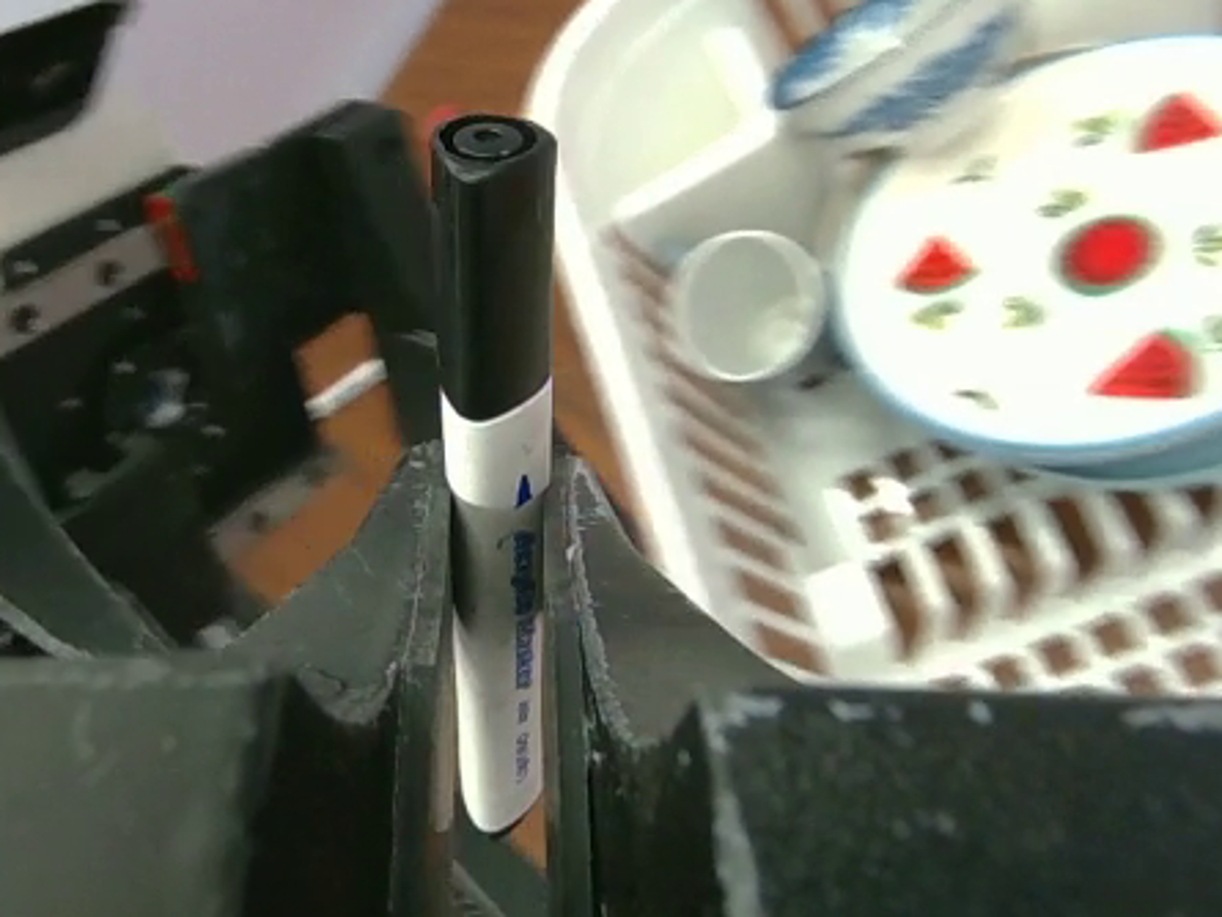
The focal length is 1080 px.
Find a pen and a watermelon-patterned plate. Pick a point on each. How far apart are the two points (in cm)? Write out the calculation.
Pen: at (492, 163), depth ≈ 9.9 cm
Watermelon-patterned plate: at (1108, 286), depth ≈ 41.3 cm
Difference in the image plane ≈ 23.2 cm
Depth difference = 41.3 - 9.9 = 31.4 cm
Straight-line distance = √(difference in the image plane² + depth difference²) = √(23.2² + 31.4²) = 39.0 cm
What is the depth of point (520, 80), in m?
0.777
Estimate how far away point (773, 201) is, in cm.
53.8
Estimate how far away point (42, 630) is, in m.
0.184
